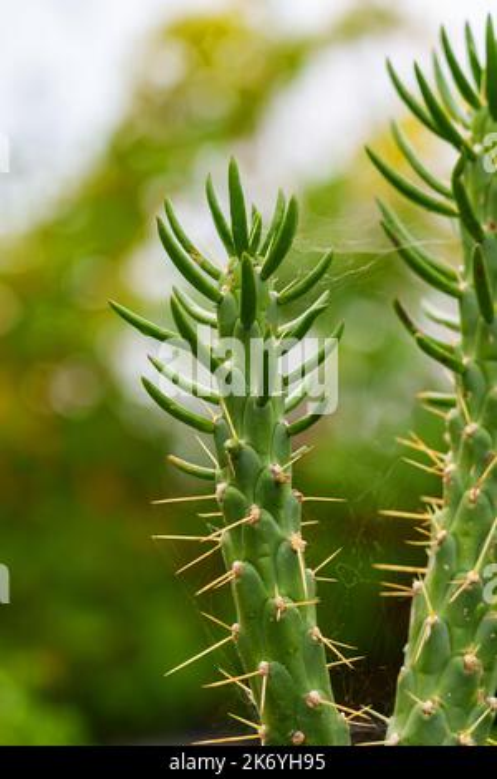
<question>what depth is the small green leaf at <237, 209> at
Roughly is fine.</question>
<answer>~32 inches</answer>
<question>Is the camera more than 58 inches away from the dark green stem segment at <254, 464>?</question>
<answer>no</answer>
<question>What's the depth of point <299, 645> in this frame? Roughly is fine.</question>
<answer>~34 inches</answer>
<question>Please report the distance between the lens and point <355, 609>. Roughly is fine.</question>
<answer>~36 inches</answer>
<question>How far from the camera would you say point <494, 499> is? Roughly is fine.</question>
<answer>~35 inches</answer>
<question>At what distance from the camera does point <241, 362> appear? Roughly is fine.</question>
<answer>~33 inches</answer>
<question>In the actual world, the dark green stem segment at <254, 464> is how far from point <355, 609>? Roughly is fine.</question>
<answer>~4 inches</answer>
